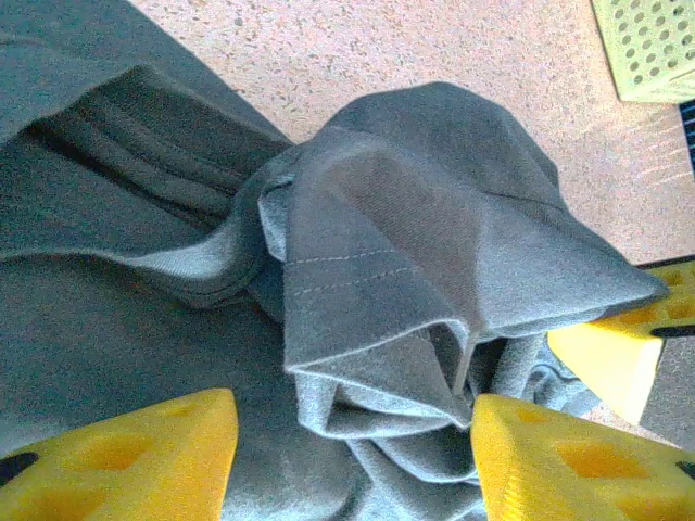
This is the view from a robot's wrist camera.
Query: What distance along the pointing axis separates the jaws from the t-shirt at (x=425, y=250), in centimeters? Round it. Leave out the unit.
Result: 3
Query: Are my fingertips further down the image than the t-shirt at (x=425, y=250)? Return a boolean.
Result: true
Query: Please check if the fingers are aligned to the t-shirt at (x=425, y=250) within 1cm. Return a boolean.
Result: false
